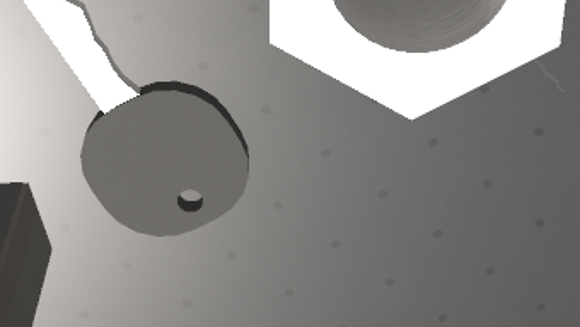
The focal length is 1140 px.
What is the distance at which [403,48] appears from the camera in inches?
5.90

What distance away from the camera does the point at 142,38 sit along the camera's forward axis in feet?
0.56

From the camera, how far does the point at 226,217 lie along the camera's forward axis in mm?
184

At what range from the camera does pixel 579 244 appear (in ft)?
0.62

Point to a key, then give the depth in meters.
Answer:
[140,125], 0.172 meters

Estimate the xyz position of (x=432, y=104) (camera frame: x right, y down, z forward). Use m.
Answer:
(0.019, -0.008, 0.152)

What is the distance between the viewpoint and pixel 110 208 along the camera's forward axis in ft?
0.59

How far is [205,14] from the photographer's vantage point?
16.7 cm

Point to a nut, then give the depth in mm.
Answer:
(449,21), 156 mm

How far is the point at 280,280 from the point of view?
0.622 ft

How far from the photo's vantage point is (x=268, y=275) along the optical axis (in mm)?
189
